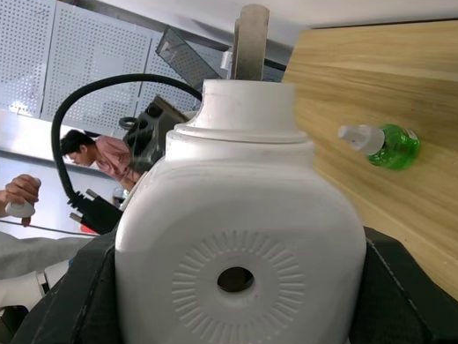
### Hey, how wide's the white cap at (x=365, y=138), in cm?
2.6 cm

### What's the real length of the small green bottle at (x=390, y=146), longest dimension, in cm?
6.9 cm

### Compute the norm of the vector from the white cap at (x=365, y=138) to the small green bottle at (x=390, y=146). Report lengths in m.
0.030 m

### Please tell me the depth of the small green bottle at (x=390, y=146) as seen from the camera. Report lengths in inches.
13.2 in

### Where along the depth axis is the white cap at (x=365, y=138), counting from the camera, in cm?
33.1 cm

